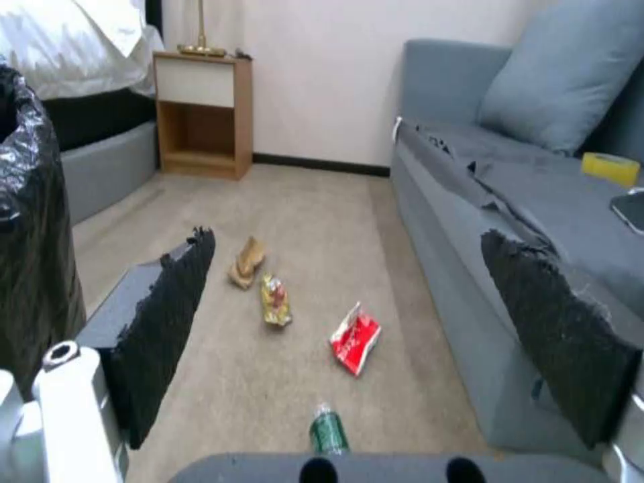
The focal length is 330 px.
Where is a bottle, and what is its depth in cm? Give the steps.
Position in the image: (327, 432)
Opposite edges: (309, 435), (343, 425)
Span in the image = sqrt((343 - 309)**2 + (435 - 425)**2) = 35 px
Real span ~ 5.6 cm
Distance = focal length * real span / span in the image = 330 * 5.6 / 35 = 52.8 cm
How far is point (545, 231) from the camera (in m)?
0.52
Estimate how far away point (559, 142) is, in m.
1.07
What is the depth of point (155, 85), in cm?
158.0
